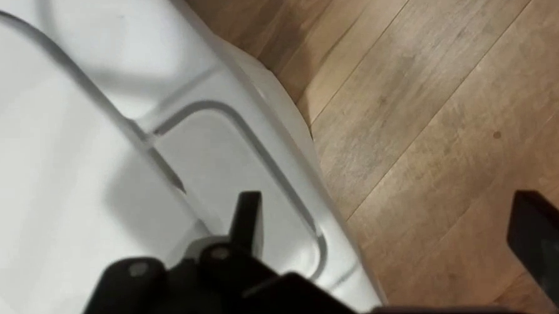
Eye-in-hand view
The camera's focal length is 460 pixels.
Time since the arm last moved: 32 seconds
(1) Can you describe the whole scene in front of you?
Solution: A smooth white object with grooved, rounded outlines fills the left side of the view. To the right is a brown wood-look floor, and dark parts of my gripper show along the bottom and right edges.
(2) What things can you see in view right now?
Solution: White molded object, floor, black gripper parts
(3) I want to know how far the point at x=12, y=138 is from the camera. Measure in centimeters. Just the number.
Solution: 17.9
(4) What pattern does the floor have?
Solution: Brown wood grain with plank lines
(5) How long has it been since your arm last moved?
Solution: My arm last moved 32 seconds ago.
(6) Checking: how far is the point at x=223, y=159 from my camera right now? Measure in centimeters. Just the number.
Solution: 18.3
